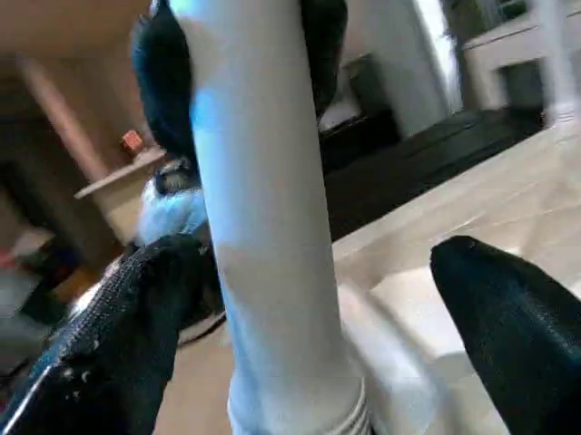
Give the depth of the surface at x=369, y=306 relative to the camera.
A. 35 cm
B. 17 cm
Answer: A
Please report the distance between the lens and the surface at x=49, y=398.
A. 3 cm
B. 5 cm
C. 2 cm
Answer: B
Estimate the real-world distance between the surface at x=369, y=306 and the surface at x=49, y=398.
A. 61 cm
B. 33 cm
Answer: B
